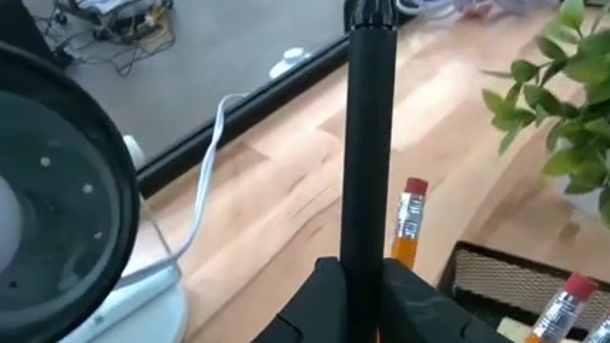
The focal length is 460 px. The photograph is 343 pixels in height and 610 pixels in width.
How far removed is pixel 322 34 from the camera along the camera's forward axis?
235.2 cm

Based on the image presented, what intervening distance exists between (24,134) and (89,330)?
139mm

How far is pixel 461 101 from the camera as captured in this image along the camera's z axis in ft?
1.402

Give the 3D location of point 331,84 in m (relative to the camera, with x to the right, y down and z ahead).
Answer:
(0.028, -0.089, 0.481)

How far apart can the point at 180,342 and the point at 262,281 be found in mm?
63

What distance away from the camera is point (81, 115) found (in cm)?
17.3

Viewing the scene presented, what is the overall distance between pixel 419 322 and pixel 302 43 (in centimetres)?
233.1

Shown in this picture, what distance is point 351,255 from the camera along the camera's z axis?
0.097m

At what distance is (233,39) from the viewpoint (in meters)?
2.461

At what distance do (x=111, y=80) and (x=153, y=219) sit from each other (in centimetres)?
214.7

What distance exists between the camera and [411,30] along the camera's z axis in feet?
1.773

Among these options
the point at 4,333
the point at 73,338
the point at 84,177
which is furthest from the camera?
the point at 73,338

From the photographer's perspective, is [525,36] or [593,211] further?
[525,36]

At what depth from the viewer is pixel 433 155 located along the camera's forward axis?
37.4 centimetres

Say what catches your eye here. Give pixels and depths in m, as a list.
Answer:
- thin black pen (368, 124): 0.093 m

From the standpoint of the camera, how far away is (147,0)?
2.756 metres

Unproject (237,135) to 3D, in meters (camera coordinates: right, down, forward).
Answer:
(-0.062, -0.032, 0.429)
